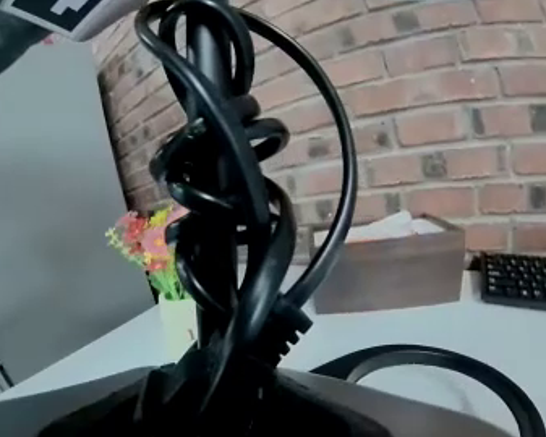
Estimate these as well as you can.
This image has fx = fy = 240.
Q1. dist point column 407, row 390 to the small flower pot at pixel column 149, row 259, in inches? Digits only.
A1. 10.5

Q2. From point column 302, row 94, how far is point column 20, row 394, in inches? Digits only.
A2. 26.2

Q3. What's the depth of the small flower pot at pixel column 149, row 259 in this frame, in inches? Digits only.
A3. 8.3

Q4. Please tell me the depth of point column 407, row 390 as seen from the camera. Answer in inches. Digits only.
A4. 7.0

